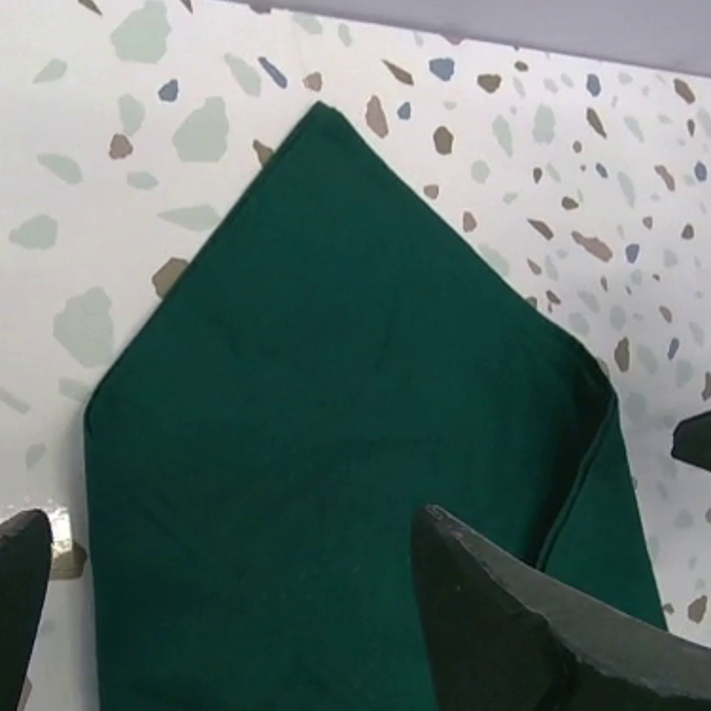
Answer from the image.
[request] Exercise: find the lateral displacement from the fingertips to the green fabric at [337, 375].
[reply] Right by 3.5 centimetres.
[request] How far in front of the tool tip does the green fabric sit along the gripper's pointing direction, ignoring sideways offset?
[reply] Approx. 11.8 centimetres.
